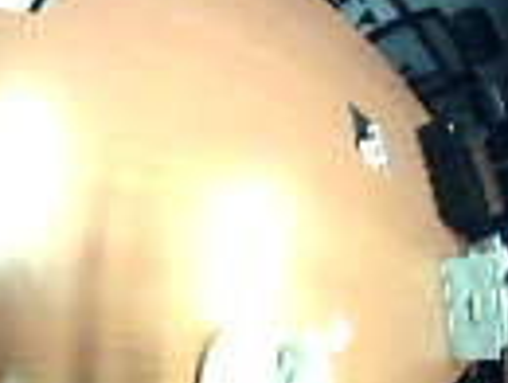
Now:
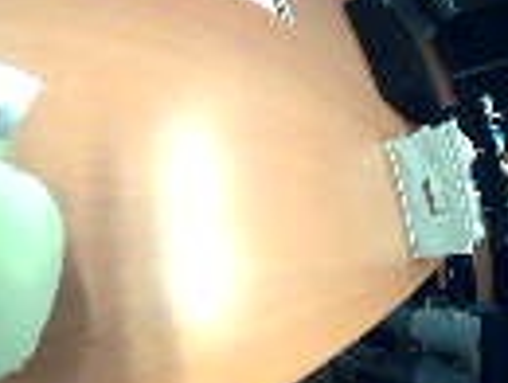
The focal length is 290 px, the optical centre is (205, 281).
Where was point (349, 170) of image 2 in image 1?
[414, 295]
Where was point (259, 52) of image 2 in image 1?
[370, 213]
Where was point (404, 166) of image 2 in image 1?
[453, 284]
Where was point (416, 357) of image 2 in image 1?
out of view
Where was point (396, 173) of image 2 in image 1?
[446, 290]
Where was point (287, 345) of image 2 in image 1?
out of view
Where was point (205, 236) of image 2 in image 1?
[337, 359]
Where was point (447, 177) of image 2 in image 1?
[485, 295]
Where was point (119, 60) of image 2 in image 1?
[305, 240]
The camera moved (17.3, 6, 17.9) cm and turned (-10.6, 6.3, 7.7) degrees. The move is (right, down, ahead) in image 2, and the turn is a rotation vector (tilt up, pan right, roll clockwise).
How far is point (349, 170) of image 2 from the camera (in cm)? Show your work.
Match in image 1: (414, 295)
Lens distortion: too large to triangulate
Depth ≈ 50.3 cm
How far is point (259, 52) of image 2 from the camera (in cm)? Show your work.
Match in image 1: (370, 213)
Lens distortion: too large to triangulate
Depth ≈ 36.4 cm
